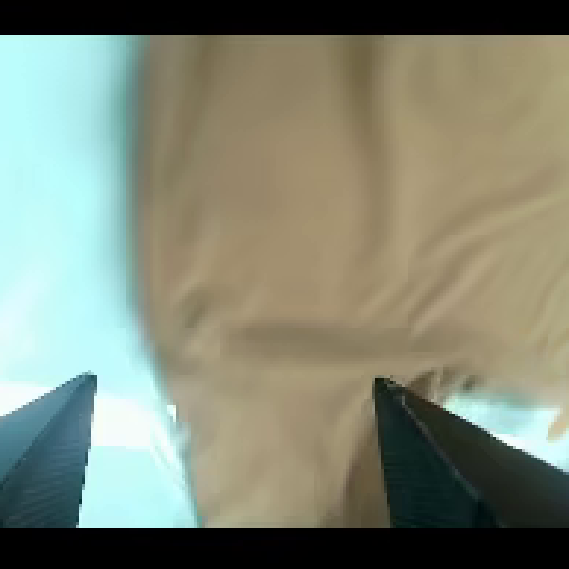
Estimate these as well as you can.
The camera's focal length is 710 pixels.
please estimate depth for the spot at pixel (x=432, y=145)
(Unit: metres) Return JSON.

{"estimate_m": 0.310}

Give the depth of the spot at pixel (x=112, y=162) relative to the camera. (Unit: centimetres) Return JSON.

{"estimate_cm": 22.1}

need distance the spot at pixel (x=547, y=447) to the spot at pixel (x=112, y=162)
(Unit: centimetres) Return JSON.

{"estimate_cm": 44.4}

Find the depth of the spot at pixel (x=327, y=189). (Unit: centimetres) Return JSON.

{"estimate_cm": 28.3}

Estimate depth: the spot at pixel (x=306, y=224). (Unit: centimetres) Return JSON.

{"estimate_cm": 28.4}

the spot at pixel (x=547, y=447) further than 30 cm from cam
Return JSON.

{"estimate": true}

